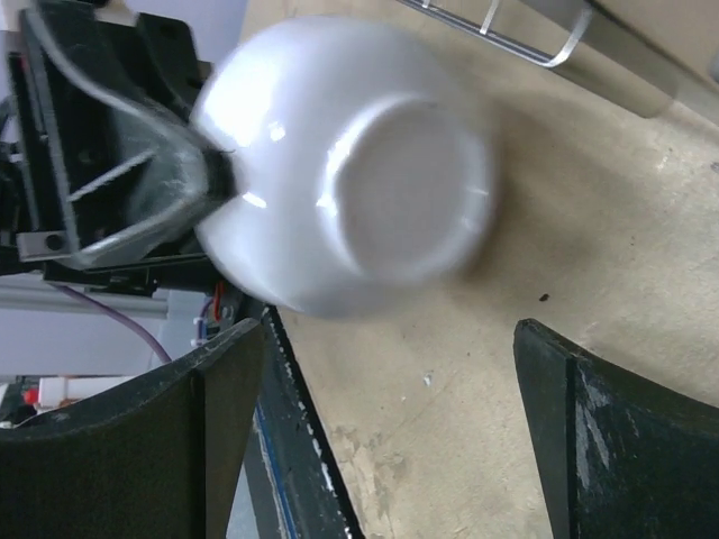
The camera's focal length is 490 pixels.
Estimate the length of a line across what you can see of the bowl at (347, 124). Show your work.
Actual size ≈ 7.8 cm
Edge pixels: (235, 169), (492, 162)
Apparent size = √((492 - 235)² + (169 - 162)²) = 257 px
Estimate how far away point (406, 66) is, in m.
0.14
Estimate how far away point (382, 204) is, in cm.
14.0
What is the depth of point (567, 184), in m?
0.17
